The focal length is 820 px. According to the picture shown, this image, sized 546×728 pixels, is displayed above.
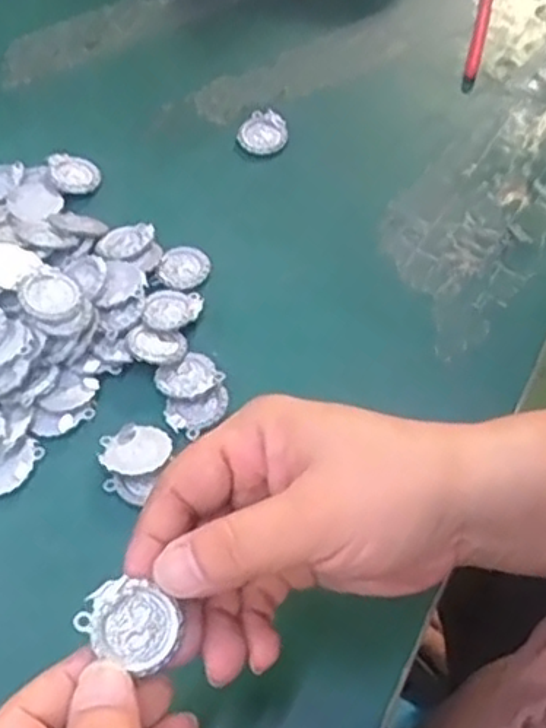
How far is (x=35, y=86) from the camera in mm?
494

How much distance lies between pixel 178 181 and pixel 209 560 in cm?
26.2

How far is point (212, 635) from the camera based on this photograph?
0.883 ft

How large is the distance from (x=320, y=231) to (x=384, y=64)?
13.4cm

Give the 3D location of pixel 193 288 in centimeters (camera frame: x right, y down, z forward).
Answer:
(-4.0, -3.8, 41.5)

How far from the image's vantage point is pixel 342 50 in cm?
50.8

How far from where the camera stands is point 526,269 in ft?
1.38

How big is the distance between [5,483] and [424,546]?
0.639 ft

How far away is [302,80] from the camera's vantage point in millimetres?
490

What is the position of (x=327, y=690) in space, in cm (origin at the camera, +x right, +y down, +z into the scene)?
(2.2, 13.0, 32.7)

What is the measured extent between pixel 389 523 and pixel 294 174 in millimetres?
255

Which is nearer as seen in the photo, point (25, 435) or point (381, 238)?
point (25, 435)

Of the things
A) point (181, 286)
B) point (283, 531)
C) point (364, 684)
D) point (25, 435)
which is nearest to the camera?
point (283, 531)

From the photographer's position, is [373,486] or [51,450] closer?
[373,486]

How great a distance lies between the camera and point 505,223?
17.08 inches

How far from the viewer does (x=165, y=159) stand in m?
0.46

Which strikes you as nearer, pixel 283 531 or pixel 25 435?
pixel 283 531

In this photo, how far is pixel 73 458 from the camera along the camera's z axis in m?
0.37

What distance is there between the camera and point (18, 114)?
483 mm

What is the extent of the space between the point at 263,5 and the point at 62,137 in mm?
169

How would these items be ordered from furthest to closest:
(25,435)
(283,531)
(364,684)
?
(25,435) → (364,684) → (283,531)

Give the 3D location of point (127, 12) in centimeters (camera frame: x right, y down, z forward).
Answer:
(-9.3, -22.6, 52.5)
